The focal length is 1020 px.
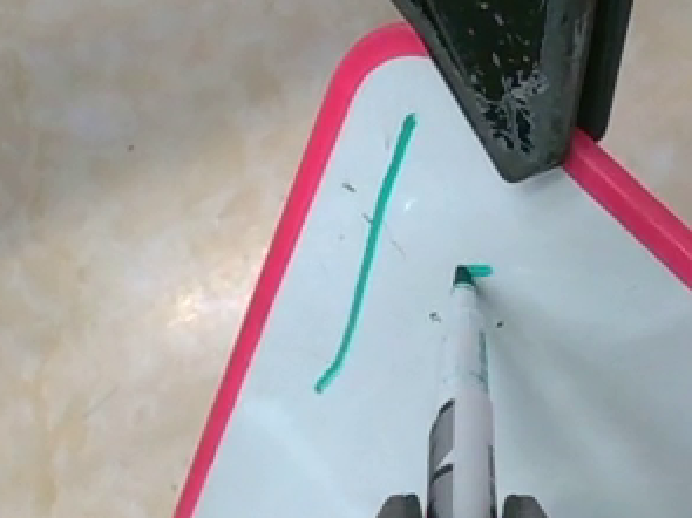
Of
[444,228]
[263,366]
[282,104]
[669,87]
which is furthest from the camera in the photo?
[282,104]

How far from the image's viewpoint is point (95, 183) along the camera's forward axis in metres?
0.47

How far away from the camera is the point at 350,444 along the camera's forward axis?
0.23m

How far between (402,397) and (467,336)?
4.7 centimetres

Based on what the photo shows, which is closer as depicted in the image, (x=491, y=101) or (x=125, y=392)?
(x=491, y=101)

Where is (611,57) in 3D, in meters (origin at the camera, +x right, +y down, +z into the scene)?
(0.041, -0.031, 0.157)

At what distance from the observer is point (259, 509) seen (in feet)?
0.85

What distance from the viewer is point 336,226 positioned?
207 mm

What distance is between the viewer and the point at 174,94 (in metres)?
0.47

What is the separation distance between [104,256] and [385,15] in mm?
160

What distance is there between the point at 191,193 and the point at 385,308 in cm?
26.4

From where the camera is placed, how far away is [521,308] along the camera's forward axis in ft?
0.58

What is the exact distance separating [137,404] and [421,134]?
27.8cm

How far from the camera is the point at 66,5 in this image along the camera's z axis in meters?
0.50

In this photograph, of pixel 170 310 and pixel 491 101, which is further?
pixel 170 310

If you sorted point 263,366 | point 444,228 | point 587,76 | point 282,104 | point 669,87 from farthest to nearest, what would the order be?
point 282,104 > point 669,87 > point 263,366 > point 444,228 > point 587,76

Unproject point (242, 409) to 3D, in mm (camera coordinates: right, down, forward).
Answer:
(-24, 37, 251)

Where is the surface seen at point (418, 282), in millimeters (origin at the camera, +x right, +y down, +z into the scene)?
(14, 5, 195)

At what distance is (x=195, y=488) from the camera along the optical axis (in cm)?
28.0

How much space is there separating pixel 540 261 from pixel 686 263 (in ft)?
0.10

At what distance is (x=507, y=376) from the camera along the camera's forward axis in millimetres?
183

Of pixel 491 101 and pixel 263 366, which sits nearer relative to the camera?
pixel 491 101

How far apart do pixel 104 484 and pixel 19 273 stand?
0.10m
